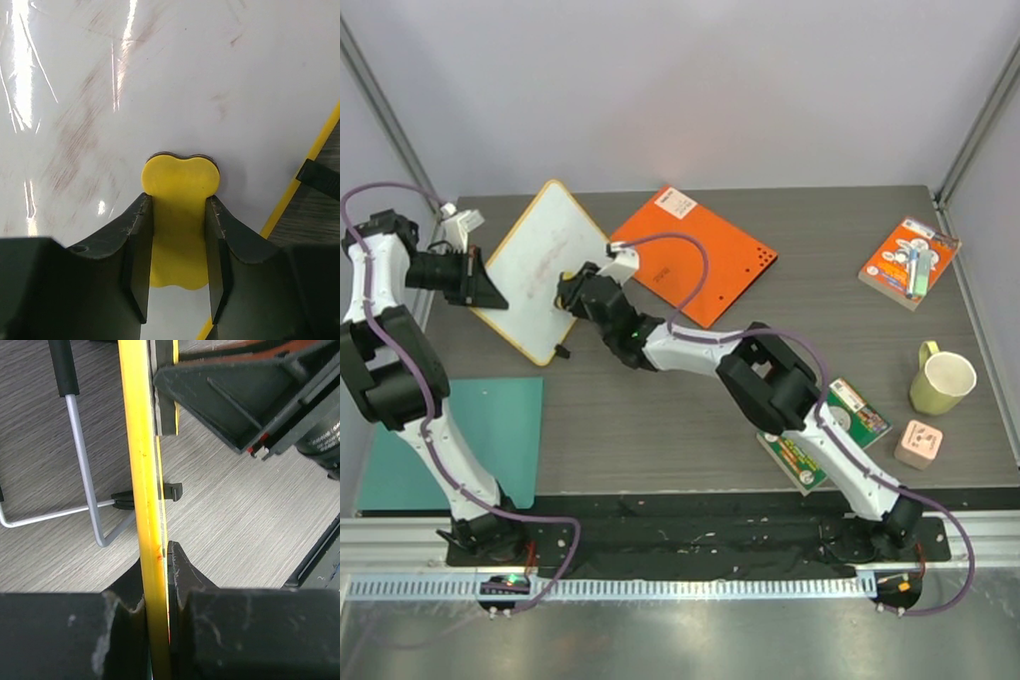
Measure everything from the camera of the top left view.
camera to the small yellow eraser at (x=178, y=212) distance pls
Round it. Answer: 0.14 metres
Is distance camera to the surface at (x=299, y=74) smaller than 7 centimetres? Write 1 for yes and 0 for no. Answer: 0
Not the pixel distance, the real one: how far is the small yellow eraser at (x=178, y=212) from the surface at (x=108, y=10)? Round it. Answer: 0.11 metres
